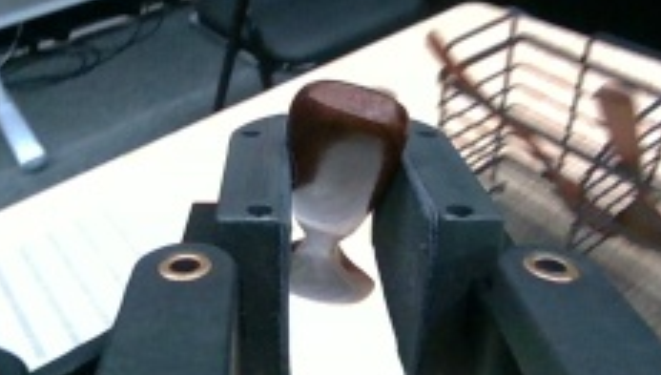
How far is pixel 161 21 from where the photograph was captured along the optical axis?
2.18 meters

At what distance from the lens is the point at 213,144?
0.56 meters

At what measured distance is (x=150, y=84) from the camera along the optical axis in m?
1.83

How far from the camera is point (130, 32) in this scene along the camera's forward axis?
2.13 metres

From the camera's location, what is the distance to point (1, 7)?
1641 mm

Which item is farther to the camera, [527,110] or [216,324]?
[527,110]

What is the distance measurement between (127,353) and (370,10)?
3.815 ft

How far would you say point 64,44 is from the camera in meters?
2.09

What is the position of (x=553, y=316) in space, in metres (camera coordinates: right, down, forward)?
(0.023, 0.013, 0.066)

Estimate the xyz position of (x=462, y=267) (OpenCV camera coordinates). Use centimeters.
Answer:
(1.6, 1.0, 8.0)

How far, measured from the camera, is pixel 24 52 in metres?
2.03

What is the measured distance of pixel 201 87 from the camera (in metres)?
1.81

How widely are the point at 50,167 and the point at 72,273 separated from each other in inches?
48.05

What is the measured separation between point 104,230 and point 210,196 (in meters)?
0.09

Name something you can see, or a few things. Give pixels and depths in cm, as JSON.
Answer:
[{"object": "bowl", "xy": [347, 130], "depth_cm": 9.2}]

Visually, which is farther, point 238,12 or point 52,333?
point 238,12

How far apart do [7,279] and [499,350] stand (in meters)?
0.45

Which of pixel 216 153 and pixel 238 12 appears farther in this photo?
pixel 238 12
